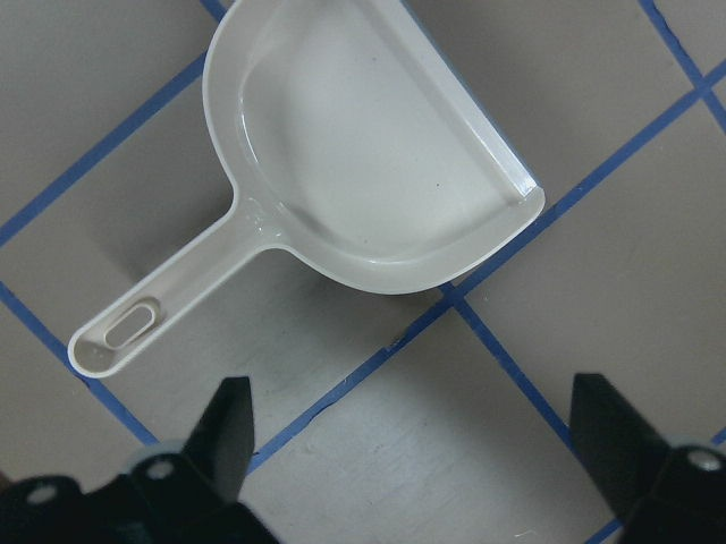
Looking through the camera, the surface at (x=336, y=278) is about 34.9 centimeters away.
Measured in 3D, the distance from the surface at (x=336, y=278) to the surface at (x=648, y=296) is 24.0 centimeters.
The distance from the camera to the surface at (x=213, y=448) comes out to 10.9 centimeters.
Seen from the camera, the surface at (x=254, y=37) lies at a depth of 34.2 centimeters.
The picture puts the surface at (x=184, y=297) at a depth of 35.2 centimeters.
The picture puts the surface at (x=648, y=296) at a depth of 39.9 centimeters.
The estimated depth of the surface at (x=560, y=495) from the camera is 40.1 centimeters.
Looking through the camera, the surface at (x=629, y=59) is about 39.0 centimeters away.
